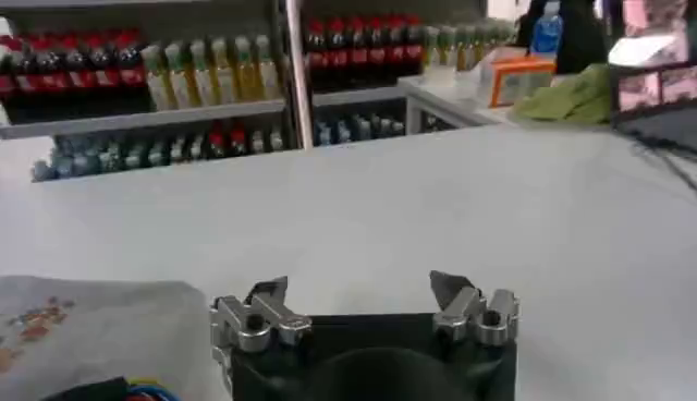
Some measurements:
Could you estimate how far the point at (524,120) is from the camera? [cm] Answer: About 71 cm.
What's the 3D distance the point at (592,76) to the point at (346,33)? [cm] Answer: About 85 cm.
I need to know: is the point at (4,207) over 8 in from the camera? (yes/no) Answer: Yes.
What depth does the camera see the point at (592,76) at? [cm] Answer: About 67 cm.
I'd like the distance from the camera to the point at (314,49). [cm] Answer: About 126 cm.
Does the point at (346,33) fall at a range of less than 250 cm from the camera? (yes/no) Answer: Yes.
